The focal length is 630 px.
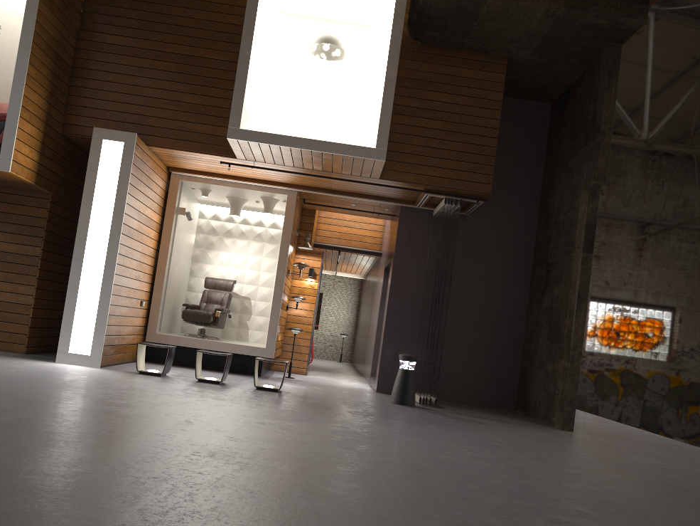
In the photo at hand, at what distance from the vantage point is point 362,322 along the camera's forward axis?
1680 centimetres

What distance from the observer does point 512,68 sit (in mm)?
9513

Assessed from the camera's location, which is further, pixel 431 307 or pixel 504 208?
pixel 504 208

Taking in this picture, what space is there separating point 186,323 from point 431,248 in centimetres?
478

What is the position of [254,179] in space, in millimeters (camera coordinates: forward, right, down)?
(9943, -1504, -1310)

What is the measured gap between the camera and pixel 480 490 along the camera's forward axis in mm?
3883

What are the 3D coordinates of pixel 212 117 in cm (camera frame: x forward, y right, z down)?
(889, -191, -203)

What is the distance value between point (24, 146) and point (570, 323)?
7.29m

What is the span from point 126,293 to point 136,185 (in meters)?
1.49

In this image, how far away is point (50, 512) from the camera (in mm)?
2436

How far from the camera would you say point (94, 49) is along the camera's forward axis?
8932mm

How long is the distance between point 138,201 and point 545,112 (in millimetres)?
6618

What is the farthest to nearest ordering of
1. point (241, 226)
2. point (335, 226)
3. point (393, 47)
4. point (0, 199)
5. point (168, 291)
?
point (335, 226), point (241, 226), point (168, 291), point (0, 199), point (393, 47)

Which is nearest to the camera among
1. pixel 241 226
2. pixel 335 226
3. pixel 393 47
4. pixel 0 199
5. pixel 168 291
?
pixel 393 47

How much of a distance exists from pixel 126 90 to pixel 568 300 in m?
6.73

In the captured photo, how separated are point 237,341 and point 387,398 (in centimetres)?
333

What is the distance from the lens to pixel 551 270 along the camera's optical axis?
935cm

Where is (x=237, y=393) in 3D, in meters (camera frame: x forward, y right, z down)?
(7.29, -1.31, 1.52)

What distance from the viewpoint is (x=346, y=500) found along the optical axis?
322 centimetres

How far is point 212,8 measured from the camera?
29.7 feet

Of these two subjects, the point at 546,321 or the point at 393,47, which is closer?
the point at 393,47

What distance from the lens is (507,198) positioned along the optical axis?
1038 cm
